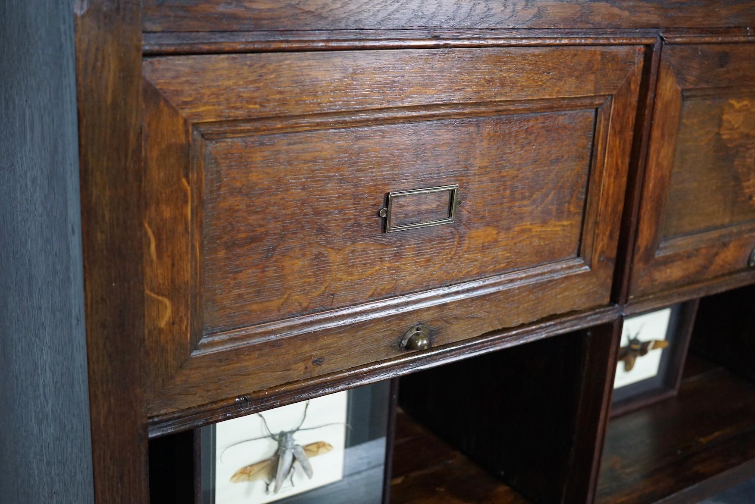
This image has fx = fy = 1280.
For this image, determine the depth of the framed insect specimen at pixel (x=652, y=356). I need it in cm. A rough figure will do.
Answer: 154 cm
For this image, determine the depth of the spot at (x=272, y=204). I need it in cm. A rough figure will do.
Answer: 96 cm
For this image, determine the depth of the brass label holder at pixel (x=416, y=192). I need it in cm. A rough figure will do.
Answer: 102 cm
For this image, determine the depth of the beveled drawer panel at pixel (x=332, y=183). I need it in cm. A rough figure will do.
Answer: 98 cm
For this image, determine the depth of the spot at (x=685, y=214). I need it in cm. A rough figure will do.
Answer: 122 cm
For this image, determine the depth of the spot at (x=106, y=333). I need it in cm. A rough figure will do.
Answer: 90 cm
